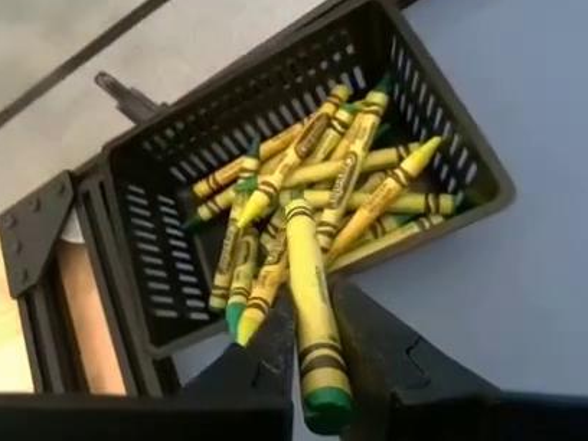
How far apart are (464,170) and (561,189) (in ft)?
0.173

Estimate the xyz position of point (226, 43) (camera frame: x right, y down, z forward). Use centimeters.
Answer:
(-20.9, -54.3, 142.7)

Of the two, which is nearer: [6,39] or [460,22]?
[460,22]

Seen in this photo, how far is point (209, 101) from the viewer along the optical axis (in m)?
0.225

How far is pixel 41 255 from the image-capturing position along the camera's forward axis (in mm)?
262

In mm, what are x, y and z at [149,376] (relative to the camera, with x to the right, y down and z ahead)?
(-72, 77, 223)

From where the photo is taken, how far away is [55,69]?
5.297 ft

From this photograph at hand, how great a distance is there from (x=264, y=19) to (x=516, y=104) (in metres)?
1.320

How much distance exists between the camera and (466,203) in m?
0.202

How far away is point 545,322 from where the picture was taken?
199mm

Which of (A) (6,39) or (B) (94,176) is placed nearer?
(B) (94,176)

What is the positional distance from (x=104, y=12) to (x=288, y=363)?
6.128ft

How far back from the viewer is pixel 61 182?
10.95 inches

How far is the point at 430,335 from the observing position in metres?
0.210

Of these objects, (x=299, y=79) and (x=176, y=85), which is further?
(x=176, y=85)

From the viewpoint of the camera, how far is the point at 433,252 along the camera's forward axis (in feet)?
0.722

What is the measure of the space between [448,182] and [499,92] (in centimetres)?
5.8

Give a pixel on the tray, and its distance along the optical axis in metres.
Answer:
[212,250], 0.253 metres

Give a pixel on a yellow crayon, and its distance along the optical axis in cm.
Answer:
(307, 301), 9.4 cm
